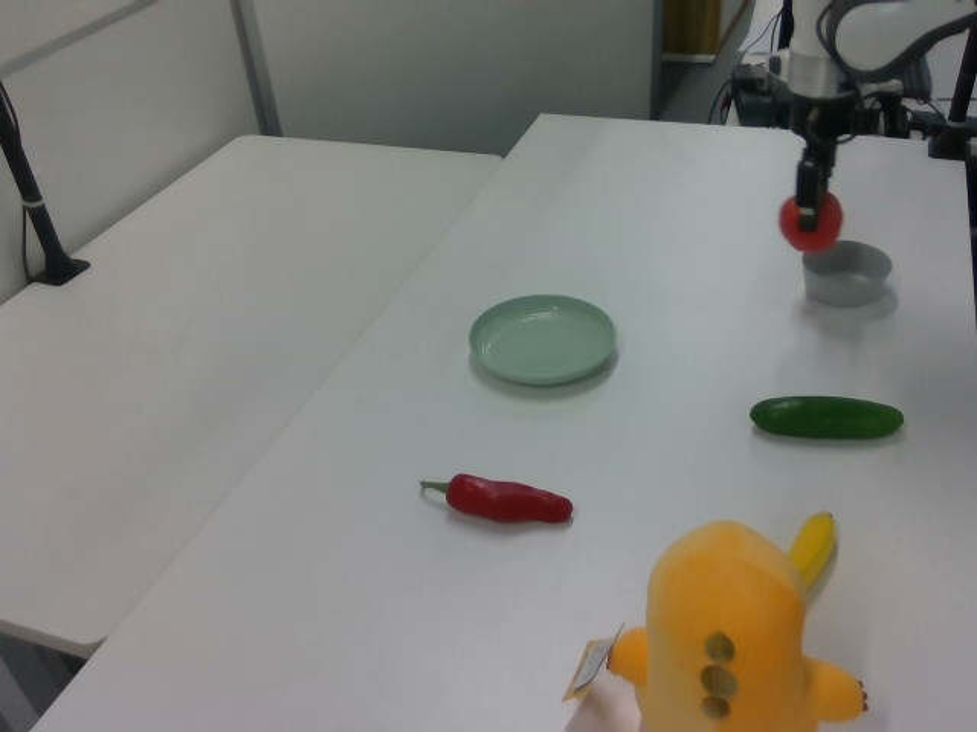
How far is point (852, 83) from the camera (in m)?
1.092
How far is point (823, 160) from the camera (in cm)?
115.9
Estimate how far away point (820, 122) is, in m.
1.124
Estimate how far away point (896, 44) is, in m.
0.935
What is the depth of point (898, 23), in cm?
92.5
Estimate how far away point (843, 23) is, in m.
0.955
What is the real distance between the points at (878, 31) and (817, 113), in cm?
18.9
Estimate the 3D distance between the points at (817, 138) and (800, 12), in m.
0.151
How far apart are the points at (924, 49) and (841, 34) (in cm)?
8.1
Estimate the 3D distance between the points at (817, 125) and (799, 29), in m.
0.116
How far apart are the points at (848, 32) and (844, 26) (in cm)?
0.7
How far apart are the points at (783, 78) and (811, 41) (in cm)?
7.2
